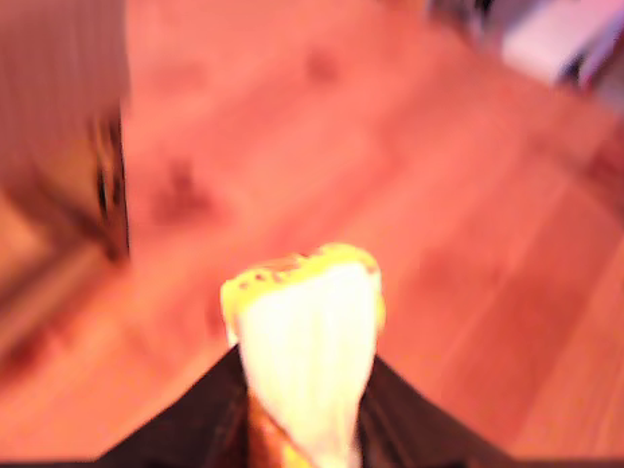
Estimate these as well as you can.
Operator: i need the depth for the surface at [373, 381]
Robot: 10.0 cm.
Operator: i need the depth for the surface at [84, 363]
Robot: 29.0 cm.
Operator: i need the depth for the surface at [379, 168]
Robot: 42.9 cm.
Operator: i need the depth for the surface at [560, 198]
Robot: 44.3 cm.
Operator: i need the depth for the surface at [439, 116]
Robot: 48.5 cm.
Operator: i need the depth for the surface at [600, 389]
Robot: 33.9 cm.
